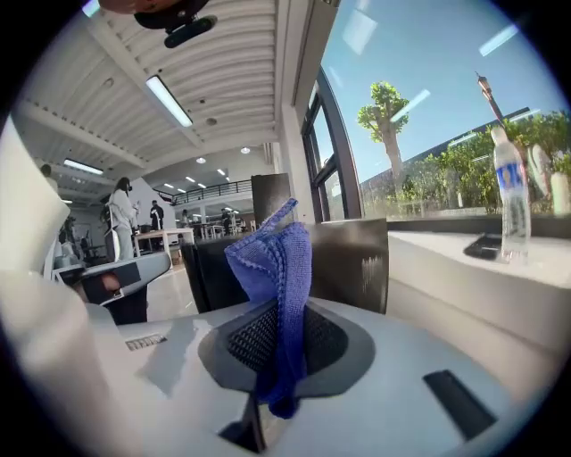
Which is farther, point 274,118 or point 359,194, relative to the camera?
point 274,118

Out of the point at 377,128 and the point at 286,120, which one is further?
the point at 286,120

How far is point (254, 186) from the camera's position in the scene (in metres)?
1.377

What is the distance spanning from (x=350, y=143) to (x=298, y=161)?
1.065 meters

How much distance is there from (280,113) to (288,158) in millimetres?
1098

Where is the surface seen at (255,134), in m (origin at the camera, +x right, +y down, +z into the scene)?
(-0.868, -2.415, 2.948)

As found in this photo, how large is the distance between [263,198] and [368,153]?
106.5cm

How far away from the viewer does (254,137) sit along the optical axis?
2974 millimetres

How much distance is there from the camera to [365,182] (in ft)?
3.169

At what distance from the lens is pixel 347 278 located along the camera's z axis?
20.8 centimetres

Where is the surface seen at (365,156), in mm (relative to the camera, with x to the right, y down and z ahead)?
(599, -578, 911)

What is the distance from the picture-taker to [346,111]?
95.7cm

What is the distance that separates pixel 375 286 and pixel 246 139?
384.8cm

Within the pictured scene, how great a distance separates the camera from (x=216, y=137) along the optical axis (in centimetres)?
281.4

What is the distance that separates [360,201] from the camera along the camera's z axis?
1.026 m

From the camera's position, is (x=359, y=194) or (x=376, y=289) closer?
(x=376, y=289)

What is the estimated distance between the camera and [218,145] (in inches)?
113.56

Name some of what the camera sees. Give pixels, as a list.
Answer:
- dark box (349, 263)
